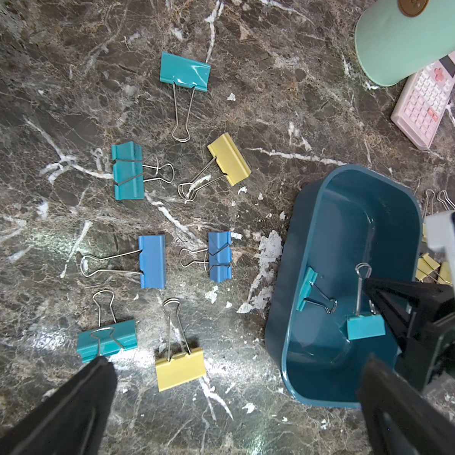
Q: On the horizontal interval spanning the centers of the teal binder clip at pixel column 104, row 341 and the mint-green cylindrical cup, which end, left or right, is the mint-green cylindrical cup at?
[A] left [B] right
A: B
Q: If a visual-servo error is the mint-green cylindrical cup's pixel position minus the teal binder clip's, does the x part of that error point left or right?
[A] right [B] left
A: A
